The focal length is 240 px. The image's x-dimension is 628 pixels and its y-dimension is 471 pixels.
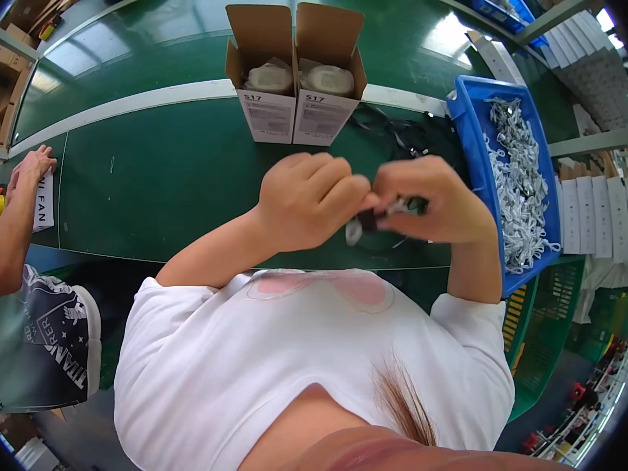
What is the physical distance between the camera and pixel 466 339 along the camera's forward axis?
0.737 ft

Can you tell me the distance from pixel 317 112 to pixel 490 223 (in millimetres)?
227

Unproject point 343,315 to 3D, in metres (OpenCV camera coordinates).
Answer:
(0.029, 0.078, 0.226)

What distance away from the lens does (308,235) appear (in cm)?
20.4

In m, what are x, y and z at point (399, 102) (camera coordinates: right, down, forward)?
(0.162, -0.245, 0.379)

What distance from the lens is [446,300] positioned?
0.311 meters

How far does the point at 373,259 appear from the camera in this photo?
1.328 ft

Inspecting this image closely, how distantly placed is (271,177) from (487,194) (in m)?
0.383

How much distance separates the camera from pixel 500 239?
0.340 metres

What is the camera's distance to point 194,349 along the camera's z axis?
179 millimetres

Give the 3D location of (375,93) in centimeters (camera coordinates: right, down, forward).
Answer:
(11.5, -25.8, 37.5)

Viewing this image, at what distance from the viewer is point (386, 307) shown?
0.773ft

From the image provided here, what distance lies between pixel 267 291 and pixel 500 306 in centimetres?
33.7

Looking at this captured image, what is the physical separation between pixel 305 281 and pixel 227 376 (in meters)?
0.133

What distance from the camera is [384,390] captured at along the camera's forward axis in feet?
0.553

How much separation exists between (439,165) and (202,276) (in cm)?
28.3

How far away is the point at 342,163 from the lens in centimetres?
18.5

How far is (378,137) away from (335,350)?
330 mm
